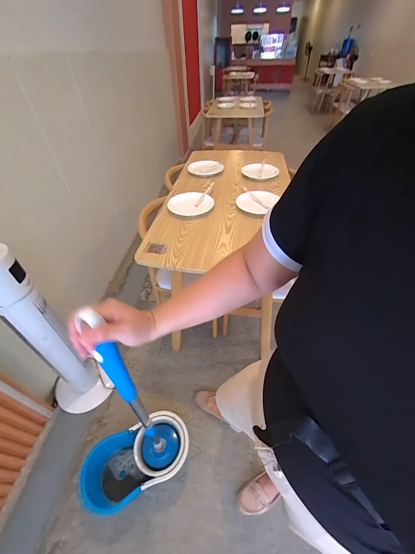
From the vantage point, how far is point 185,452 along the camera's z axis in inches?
34.06

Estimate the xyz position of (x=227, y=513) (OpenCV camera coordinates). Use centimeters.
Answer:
(7.5, 88.0, 86.6)

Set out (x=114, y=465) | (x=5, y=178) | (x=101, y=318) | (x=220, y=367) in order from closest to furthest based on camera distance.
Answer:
(x=101, y=318)
(x=114, y=465)
(x=220, y=367)
(x=5, y=178)

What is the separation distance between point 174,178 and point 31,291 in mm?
936

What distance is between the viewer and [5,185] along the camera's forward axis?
54.07 inches

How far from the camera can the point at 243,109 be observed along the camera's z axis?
2081 mm

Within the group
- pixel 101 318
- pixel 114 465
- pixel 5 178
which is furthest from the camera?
pixel 5 178

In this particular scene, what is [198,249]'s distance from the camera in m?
0.796

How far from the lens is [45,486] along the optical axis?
3.159 feet

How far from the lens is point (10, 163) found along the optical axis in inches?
50.32

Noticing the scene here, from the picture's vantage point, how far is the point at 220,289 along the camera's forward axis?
370 millimetres

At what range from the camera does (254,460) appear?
958 millimetres

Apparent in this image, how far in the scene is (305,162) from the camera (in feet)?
0.839

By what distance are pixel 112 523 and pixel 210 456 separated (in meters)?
0.392

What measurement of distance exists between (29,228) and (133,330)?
5.892ft

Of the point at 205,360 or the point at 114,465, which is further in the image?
the point at 205,360

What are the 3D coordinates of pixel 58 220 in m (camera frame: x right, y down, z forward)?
(-1.120, -0.422, 1.740)

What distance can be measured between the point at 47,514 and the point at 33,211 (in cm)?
160.8

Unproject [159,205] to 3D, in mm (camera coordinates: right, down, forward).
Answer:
(-220, -332, 1074)

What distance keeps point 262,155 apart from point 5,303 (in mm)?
1421

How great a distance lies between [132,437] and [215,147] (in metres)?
2.500

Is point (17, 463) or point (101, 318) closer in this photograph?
point (101, 318)
